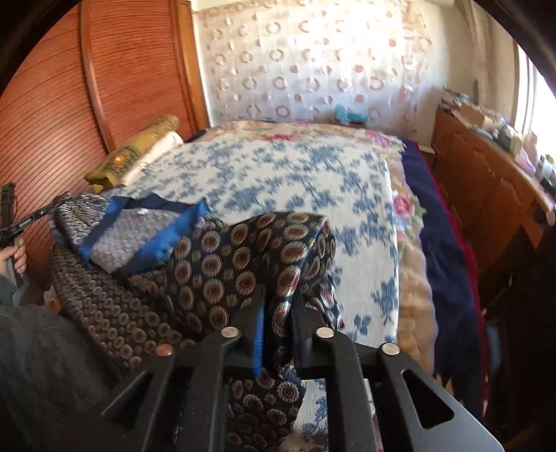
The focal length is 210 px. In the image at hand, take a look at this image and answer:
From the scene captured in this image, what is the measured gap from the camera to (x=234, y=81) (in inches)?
71.62

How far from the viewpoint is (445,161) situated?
1.34 metres

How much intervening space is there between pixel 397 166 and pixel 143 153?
3.587 ft

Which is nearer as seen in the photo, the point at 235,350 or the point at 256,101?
the point at 235,350

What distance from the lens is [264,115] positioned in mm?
2029

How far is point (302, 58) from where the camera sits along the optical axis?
4.888ft

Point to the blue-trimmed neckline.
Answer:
(146, 226)

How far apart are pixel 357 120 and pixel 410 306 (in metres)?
1.78

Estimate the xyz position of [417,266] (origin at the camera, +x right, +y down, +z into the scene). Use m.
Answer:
(0.408, 0.086, 0.526)

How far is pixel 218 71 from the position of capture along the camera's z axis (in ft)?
5.76

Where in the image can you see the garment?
(226,264)

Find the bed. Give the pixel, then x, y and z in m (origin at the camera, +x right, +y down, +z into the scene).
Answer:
[278,180], at (0.004, -0.097, 0.368)

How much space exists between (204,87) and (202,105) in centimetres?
22.9

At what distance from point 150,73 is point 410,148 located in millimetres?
1661

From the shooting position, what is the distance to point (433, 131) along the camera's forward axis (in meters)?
1.53

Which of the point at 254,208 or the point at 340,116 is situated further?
the point at 340,116

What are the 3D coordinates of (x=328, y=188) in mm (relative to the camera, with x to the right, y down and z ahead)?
(84, -78, 338)

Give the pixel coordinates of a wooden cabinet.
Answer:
(486, 180)

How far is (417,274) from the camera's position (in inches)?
20.02

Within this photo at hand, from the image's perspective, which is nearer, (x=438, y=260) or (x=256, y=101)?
(x=438, y=260)

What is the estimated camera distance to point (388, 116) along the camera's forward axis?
1.62 meters
